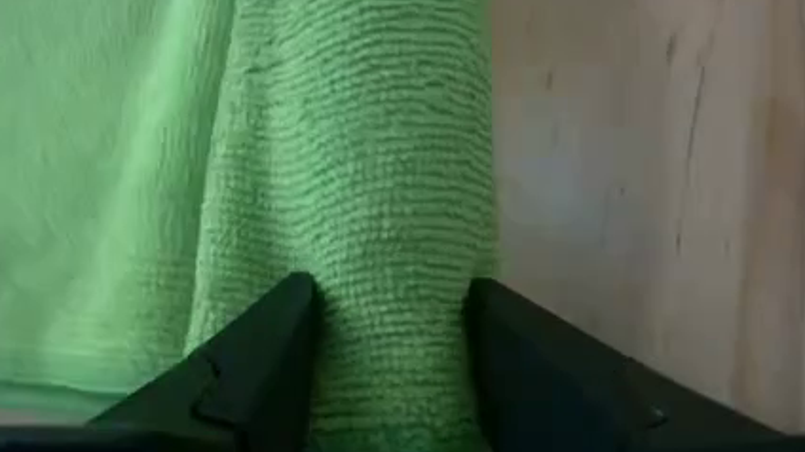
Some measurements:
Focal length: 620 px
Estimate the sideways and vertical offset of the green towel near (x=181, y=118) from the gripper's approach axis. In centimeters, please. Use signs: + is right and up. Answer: -4.3, 2.9
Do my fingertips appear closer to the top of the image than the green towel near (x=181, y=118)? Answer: no
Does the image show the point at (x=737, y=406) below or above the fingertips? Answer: below
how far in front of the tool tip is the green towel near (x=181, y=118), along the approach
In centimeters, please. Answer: 2.5
